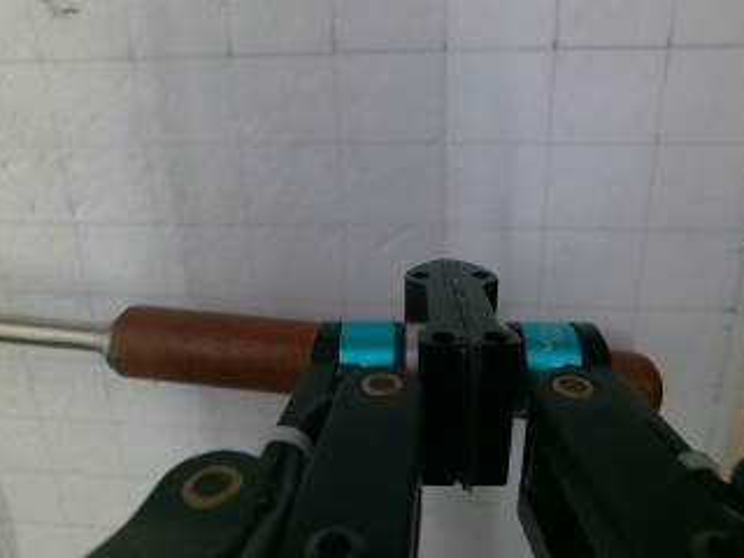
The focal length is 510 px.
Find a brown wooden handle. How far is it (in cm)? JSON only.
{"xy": [173, 345], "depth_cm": 11.4}
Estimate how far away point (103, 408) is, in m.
0.145
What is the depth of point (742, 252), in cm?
11.7
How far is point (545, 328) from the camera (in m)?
0.079
